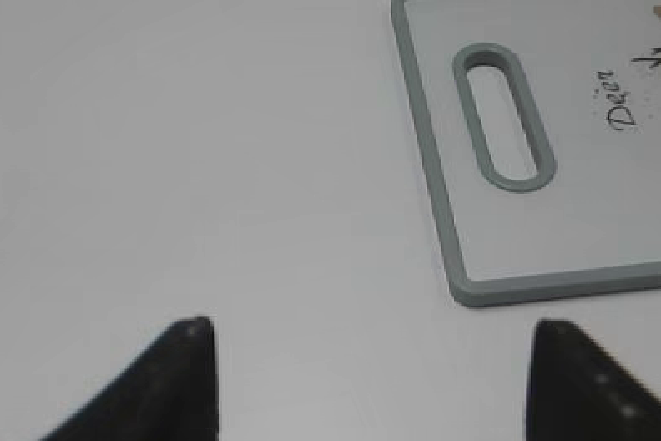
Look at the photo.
**Question:** I want to know the distance between the gripper fingertips and the board @ (570,276). Measure in cm. No need to be exact. Answer in JSON.
**Answer:** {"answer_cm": 28}

